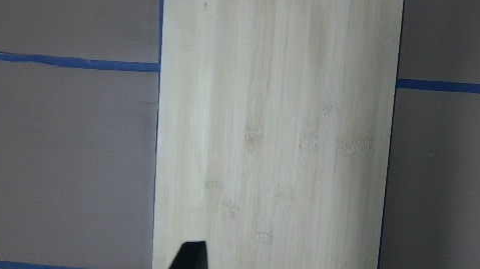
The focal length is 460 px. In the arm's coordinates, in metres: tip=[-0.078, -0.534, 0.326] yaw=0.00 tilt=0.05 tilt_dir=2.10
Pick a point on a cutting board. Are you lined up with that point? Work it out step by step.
Cutting board: pixel (279, 75)
Spot straight below the gripper: (332, 120)
Offset right in the picture ~ -0.054 m
Offset up in the picture ~ 0.048 m
Picture right, in the arm's axes = (cos(yaw), sin(yaw)) = (cos(0.00), sin(0.00)) = (1.000, 0.000)
Picture up, in the arm's axes = (-sin(yaw), cos(yaw)) = (0.000, 1.000)
Move = offset right * picture right + offset up * picture up = -0.054 * (1.000, 0.000) + 0.048 * (0.000, 1.000) = (-0.054, 0.048) m
Goal = tip + move = (-0.078, -0.534) + (-0.054, 0.048) = (-0.132, -0.486) m
Length of the move = sqrt((-0.054)**2 + 0.048**2) = 0.072 m
Lined up (within 0.02 m)? 0.072 >= 0.02, so no
